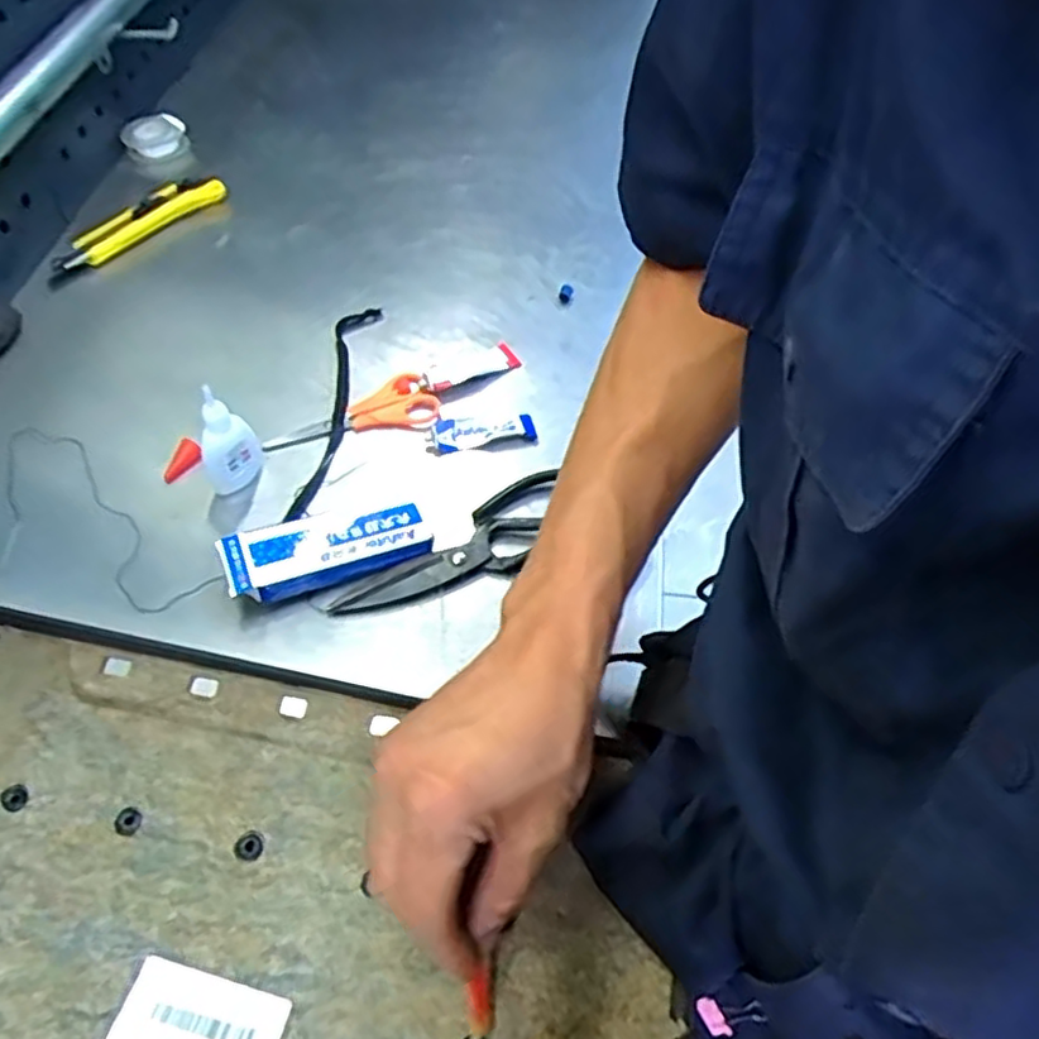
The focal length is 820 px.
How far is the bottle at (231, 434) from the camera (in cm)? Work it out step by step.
Edge pixels: (208, 387), (217, 495)
True span parallel to the image plane ≈ 7.2 cm
Apparent span = √((217 - 208)² + (495 - 387)²) = 108 px
Depth = focal length × true span / apparent span = 820 × 7.2 / 108 = 54.7 cm
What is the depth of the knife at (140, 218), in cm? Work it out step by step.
Edge pixels: (52, 269), (221, 180)
True span parallel to the image plane ≈ 17.4 cm
Apparent span = √((221 - 52)² + (269 - 180)²) = 191 px
Depth = focal length × true span / apparent span = 820 × 17.4 / 191 = 74.7 cm
